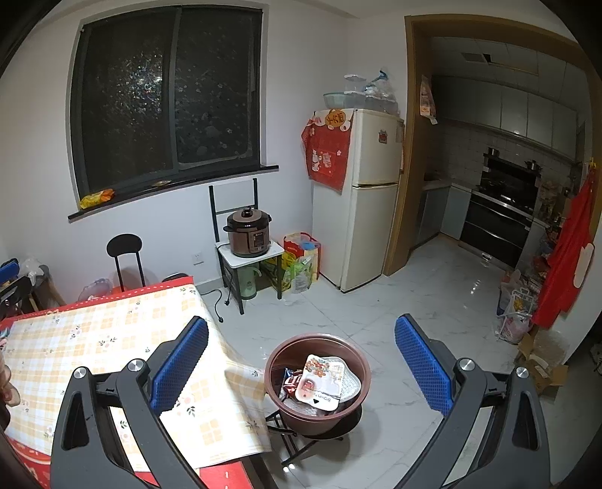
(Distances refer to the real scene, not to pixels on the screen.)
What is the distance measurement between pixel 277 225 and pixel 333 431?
1.602m

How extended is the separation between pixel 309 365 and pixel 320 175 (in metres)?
1.383

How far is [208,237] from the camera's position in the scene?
162.3 centimetres

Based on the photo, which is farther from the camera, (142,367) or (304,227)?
(304,227)

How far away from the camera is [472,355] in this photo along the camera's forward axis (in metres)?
1.159

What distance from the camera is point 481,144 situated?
85.84 inches

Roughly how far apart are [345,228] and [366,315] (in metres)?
0.653

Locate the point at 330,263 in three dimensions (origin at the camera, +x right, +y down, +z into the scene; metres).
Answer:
(0.251, 0.111, 1.863)

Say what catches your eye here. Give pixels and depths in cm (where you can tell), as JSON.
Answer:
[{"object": "table", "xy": [94, 339]}, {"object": "brown round bin", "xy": [286, 408], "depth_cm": 40.7}, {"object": "black chair", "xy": [125, 244], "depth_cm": 101.4}, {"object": "floor", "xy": [307, 308], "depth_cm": 167.6}, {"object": "fridge", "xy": [365, 196], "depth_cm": 145.7}, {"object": "pressure cooker", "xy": [248, 233], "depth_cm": 136.1}]

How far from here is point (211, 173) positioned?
149.1cm

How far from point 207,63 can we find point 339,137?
1.113 meters

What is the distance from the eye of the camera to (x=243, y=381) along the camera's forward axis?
460mm

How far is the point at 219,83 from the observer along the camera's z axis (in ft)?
4.181

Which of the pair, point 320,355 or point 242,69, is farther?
point 242,69

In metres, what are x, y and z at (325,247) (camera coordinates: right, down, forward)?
(0.206, -0.023, 1.876)

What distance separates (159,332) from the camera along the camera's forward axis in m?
0.539

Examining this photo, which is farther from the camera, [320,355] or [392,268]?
[392,268]

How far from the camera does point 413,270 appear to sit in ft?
6.913
